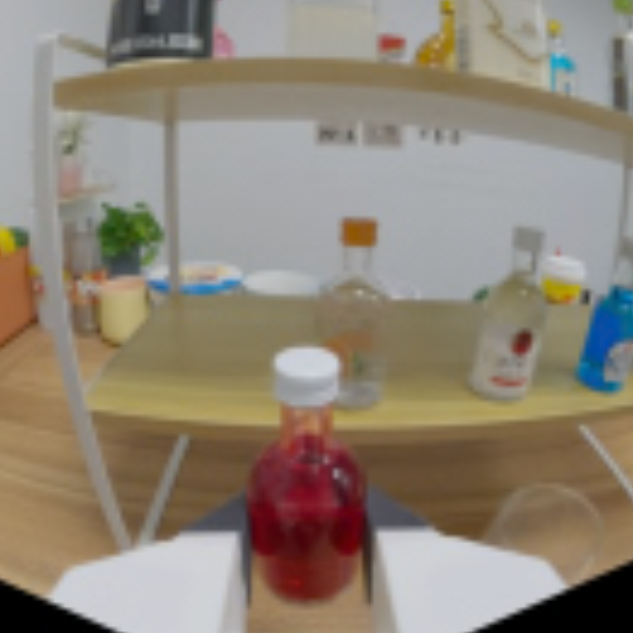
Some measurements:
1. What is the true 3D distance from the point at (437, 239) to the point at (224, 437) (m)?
1.987 m.
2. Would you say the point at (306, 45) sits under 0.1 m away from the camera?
Nope.
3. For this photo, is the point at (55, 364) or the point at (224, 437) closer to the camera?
The point at (224, 437).
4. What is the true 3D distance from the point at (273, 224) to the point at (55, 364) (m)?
1.547 m.
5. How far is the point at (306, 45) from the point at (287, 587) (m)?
0.217 m.
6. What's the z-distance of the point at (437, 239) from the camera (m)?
2.031 m.
